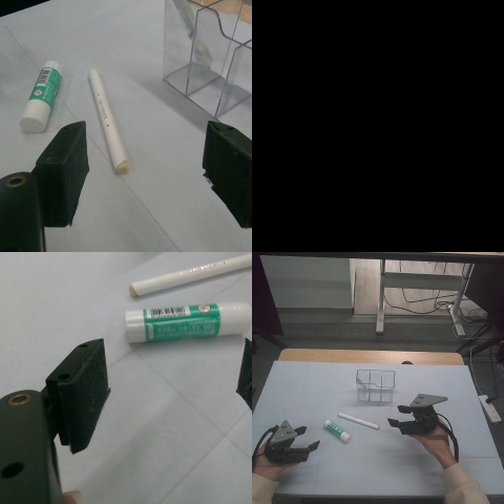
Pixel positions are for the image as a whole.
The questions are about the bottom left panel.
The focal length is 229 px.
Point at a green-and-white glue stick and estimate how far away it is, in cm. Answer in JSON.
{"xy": [188, 322], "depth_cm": 16.9}
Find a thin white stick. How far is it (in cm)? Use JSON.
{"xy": [195, 273], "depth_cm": 21.9}
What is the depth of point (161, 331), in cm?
17.0
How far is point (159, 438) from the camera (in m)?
0.145
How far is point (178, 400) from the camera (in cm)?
15.9
